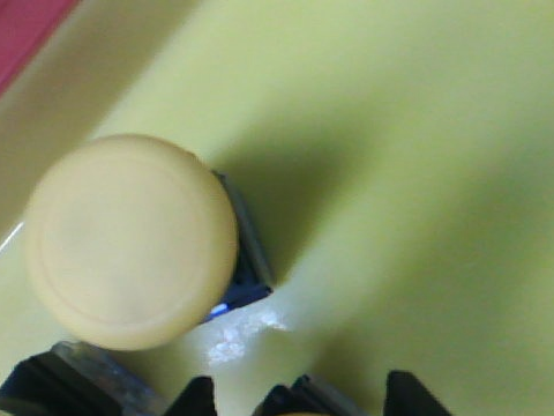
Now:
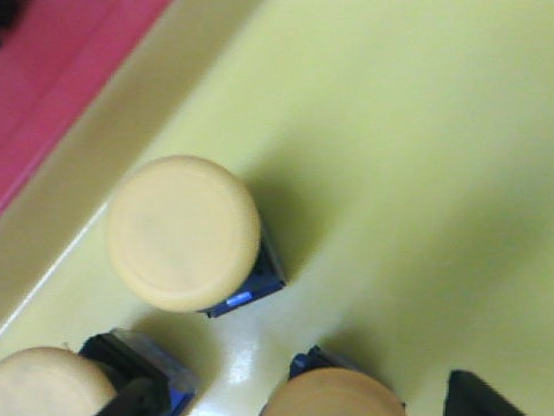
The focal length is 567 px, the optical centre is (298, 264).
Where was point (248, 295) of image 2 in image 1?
[225, 307]
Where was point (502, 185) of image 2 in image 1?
[539, 171]
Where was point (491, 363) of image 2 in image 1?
[519, 388]
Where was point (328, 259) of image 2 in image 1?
[324, 259]
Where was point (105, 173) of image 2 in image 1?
[48, 149]
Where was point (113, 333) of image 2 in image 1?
[55, 350]
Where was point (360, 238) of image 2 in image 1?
[364, 234]
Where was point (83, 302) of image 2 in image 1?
[23, 307]
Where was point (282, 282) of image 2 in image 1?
[268, 288]
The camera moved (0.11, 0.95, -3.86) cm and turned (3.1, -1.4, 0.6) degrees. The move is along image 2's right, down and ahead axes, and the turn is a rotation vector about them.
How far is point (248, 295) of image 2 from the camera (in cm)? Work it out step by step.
In image 1: (225, 307)
Lens distortion: small
Corrected for the turn = (225, 307) rotated by (-3.1, 1.4, -0.6) degrees = (239, 339)
Disparity in y = 339 − 295 = 44 px
Pixels from centre = 339 − 264 = 75 px
Depth = (focal length × move down − pixels from centre × move ahead) ÷ disparity = (567 × 0.95 − 75 × (-3.86)) ÷ 44 = (538.65 − (-289.5)) ÷ 44 = 828.15 ÷ 44 = 18.8 cm
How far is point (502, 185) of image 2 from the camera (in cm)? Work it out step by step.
In image 1: (539, 171)
Lens distortion: small
Corrected for the turn = (539, 171) rotated by (-3.1, 1.4, -0.6) degrees = (553, 199)
Disparity in x = 553 − 502 = 51 px
Pixels from centre = 553 − 298 = 255 px
Depth = (focal length × move right − pixels from centre × move ahead) ÷ disparity = (567 × 0.11 − 255 × (-3.86)) ÷ 51 = (62.37 − (-984.3)) ÷ 51 = 1046.67 ÷ 51 = 20.5 cm
